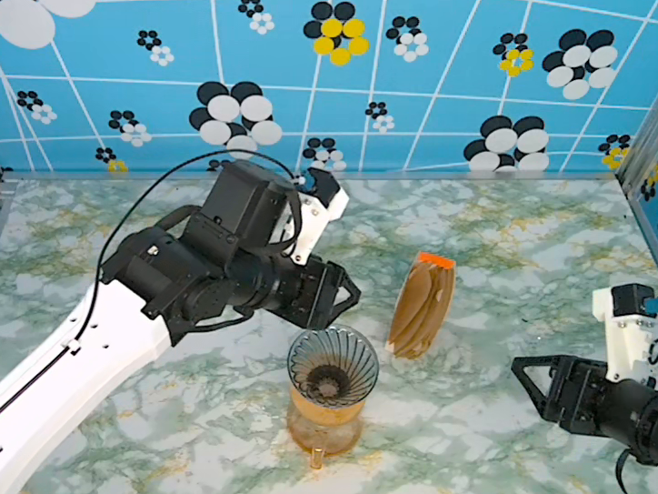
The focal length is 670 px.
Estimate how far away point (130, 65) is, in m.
1.094
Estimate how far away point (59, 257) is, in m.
1.119
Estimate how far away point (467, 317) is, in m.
1.041
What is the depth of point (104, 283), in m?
0.498
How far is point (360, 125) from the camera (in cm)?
120.6
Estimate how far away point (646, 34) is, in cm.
103.8
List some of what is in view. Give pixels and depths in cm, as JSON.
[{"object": "orange glass coffee carafe", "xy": [332, 440], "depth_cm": 91.6}]
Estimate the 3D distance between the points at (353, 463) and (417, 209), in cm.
47.8
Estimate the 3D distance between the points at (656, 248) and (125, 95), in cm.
96.8
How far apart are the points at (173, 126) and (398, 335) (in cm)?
53.8
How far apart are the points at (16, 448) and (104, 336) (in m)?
0.090
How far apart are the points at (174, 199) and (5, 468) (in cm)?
79.3
